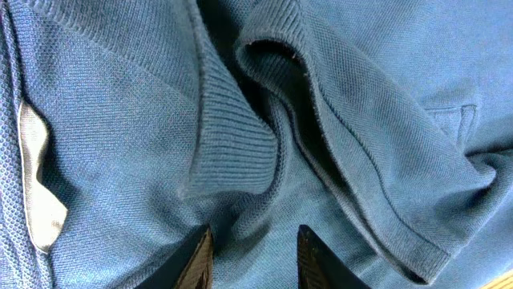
Q1. Going by the picture from the wrist, should the gripper shift up or shift down to point at the blue fabric at pixel x=211, y=96? Format: JSON
A1. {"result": "up"}

Q2. Give me the side offset to the blue fabric at pixel x=211, y=96, measured from the fingertips. I need it in centimetres. Format: JSON Use signs: + is left.
A2. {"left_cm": 1.2}

